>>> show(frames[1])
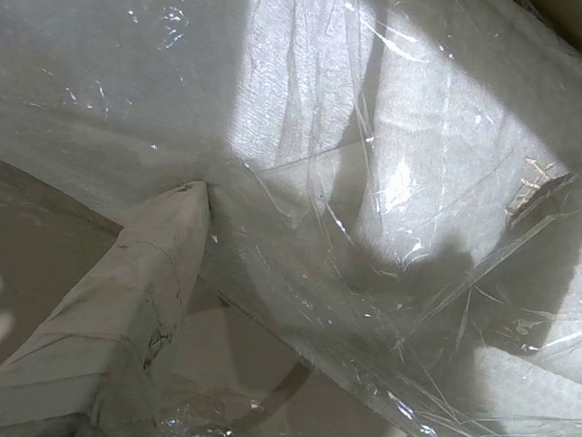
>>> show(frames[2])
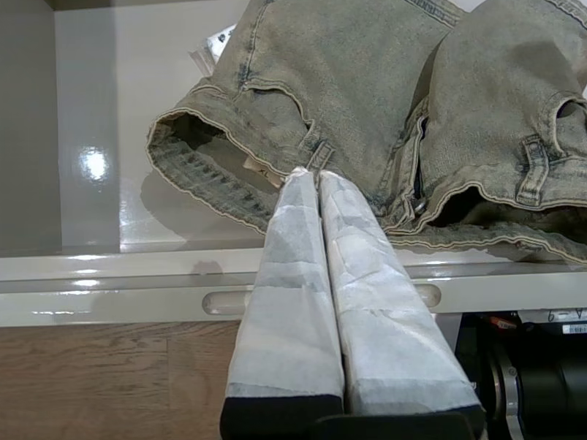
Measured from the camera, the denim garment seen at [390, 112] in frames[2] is 39.2 cm away.
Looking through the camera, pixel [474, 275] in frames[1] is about 14.0 cm away.
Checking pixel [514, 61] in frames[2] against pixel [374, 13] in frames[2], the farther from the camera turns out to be pixel [374, 13] in frames[2].
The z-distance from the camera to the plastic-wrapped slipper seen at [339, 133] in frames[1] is 13.6 cm.
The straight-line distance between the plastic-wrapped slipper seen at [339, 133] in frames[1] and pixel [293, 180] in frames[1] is 1.8 cm.
